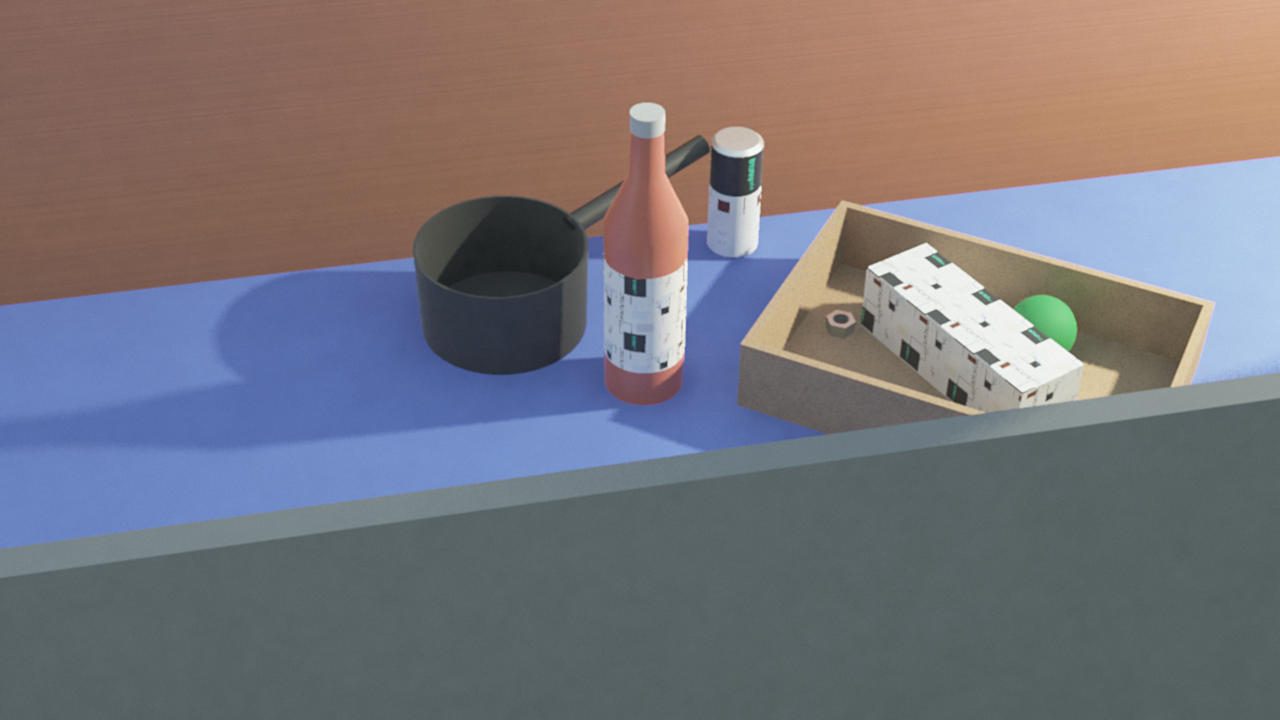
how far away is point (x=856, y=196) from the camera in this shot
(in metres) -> 2.16
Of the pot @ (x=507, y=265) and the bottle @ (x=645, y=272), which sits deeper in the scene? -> pot
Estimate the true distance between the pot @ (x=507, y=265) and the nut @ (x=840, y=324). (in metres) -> 0.35
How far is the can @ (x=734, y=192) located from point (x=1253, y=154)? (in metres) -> 0.78
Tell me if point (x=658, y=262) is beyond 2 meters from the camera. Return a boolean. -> False
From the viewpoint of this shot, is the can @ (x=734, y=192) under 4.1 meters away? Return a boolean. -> True
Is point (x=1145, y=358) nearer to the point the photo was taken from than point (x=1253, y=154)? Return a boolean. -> True
